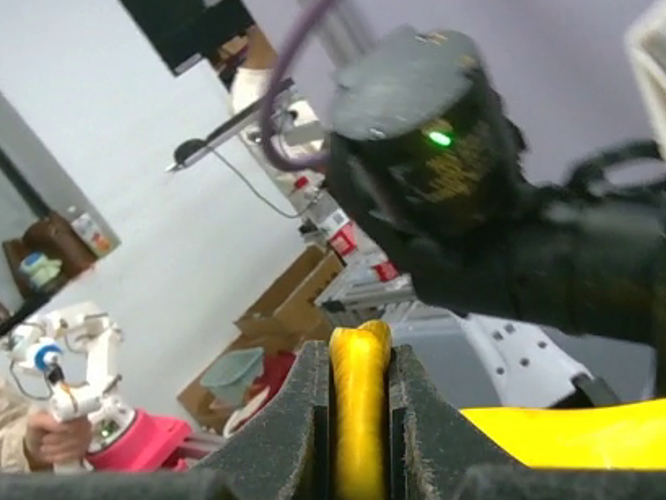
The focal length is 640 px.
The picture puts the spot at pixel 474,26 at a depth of 60 cm.
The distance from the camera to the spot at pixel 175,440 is 96 cm.
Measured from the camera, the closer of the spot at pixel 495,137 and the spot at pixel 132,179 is the spot at pixel 495,137.
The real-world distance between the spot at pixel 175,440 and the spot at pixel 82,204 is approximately 196 cm.
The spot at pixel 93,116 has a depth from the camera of 270 cm.
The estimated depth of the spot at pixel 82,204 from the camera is 269 cm.
